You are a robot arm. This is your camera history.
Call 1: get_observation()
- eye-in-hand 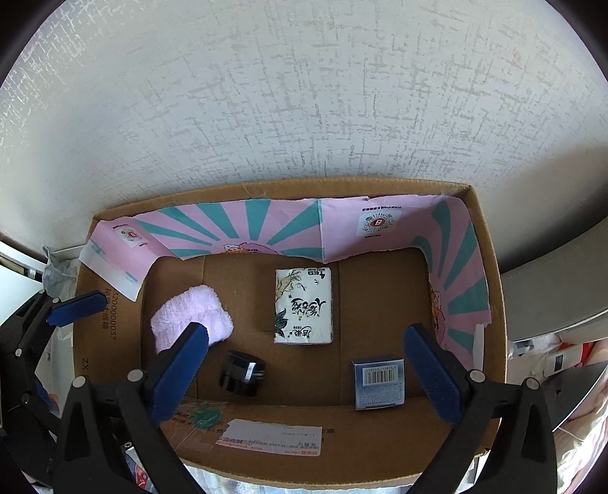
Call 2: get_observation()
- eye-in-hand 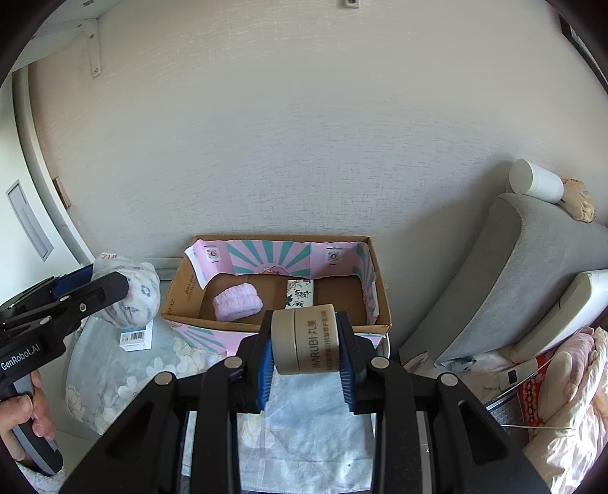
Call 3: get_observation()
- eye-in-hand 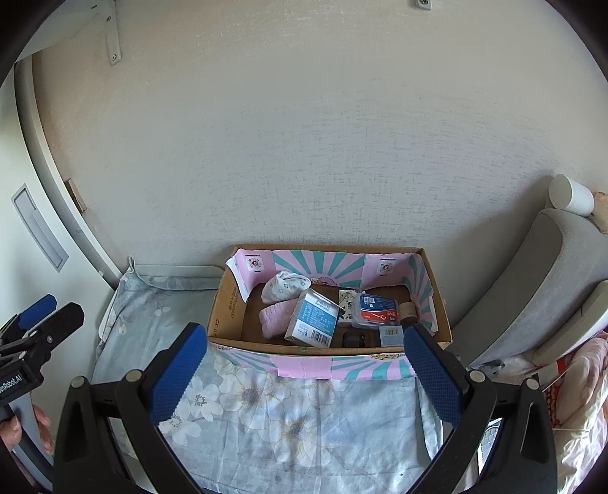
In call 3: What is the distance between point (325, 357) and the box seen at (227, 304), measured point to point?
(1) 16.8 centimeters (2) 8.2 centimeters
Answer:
(1)
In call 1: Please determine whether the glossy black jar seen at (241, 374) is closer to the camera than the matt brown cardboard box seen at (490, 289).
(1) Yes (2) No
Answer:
(2)
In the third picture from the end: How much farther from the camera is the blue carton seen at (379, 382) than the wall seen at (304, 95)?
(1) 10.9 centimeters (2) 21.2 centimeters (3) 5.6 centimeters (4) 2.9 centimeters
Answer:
(3)
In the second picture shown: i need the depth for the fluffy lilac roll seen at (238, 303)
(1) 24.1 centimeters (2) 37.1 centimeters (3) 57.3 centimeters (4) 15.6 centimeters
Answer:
(2)
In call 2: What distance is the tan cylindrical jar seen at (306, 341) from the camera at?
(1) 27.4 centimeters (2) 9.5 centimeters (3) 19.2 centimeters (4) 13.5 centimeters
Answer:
(2)
